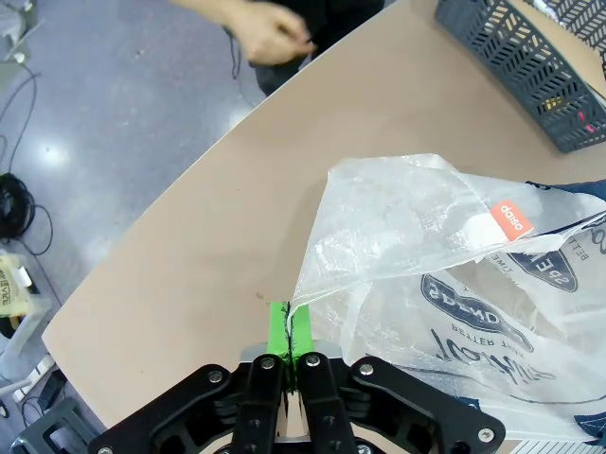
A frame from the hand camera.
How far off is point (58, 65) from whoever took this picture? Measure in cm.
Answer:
137.6 centimeters from the camera.
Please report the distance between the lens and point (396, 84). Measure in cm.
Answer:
Roughly 37.5 centimeters.
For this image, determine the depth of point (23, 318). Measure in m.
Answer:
The camera is 1.273 meters from point (23, 318).
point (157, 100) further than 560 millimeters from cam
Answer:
yep
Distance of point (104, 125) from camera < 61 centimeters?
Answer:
nope
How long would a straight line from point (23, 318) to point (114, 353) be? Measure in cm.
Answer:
About 150.9 centimeters.
